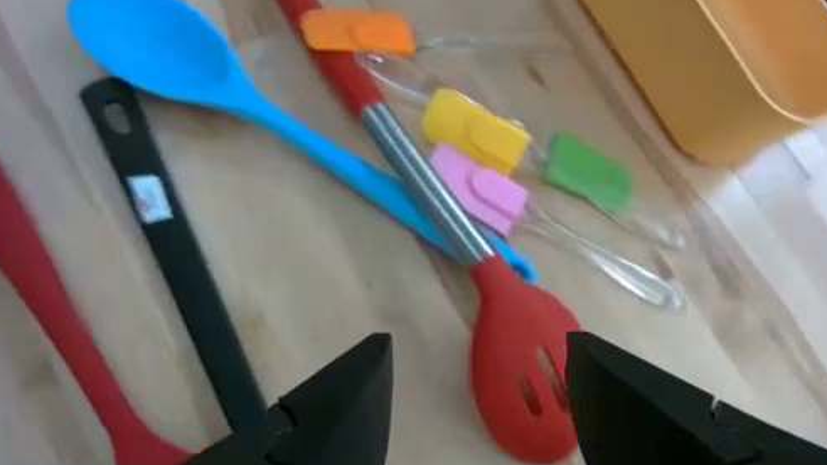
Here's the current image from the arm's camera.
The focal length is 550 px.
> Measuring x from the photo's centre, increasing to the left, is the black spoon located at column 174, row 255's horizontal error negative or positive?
positive
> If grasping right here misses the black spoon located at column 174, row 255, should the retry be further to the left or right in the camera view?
left
